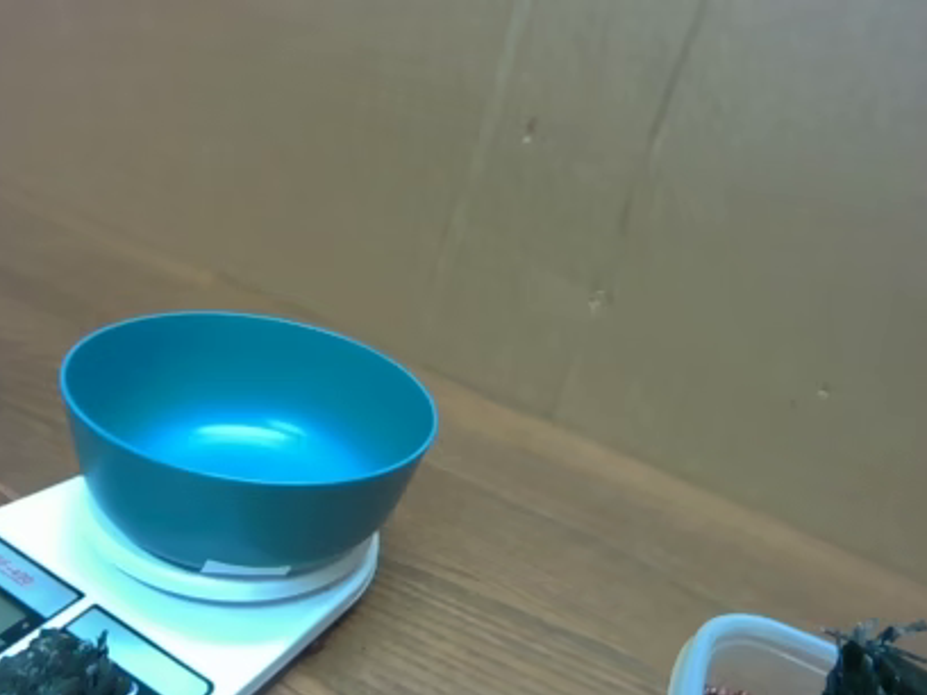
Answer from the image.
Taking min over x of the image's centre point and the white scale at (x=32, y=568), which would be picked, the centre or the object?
The object.
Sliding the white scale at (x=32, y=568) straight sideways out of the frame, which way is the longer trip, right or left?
Right.
